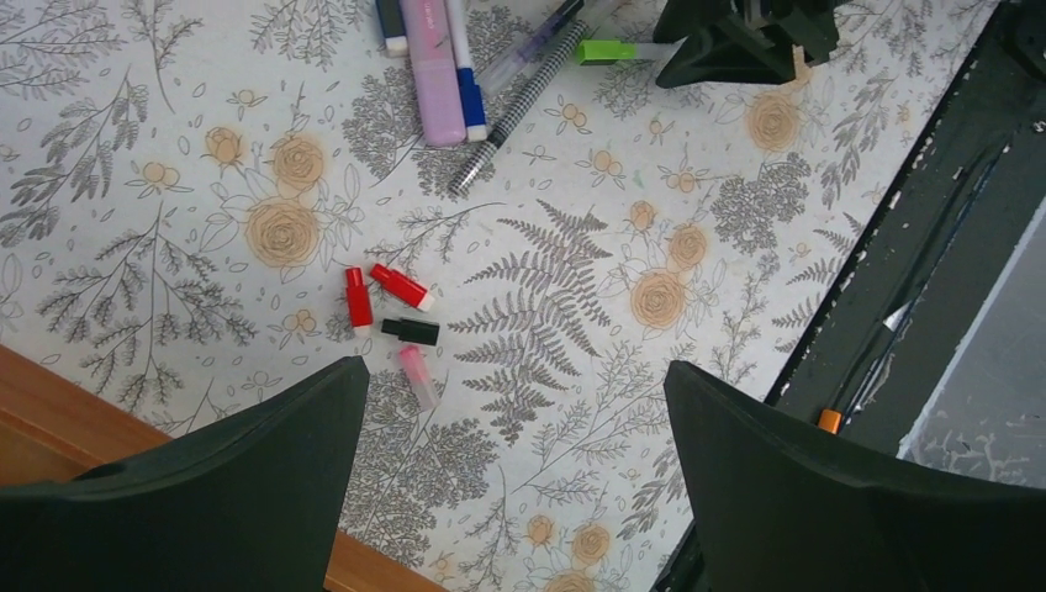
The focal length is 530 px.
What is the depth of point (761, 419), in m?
0.10
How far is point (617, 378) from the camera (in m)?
0.36
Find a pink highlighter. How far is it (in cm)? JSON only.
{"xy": [433, 67], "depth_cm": 29.5}
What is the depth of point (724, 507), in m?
0.11
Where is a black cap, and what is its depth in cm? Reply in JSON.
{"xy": [416, 332], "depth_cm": 31.4}
